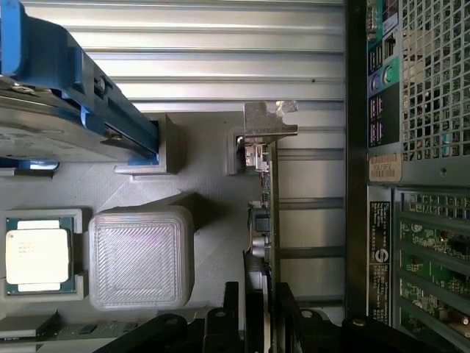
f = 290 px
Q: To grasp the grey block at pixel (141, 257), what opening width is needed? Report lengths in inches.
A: 1.1 inches.
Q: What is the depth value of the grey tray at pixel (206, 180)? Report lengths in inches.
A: 8.8 inches.
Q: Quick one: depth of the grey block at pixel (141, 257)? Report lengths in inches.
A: 3.1 inches.
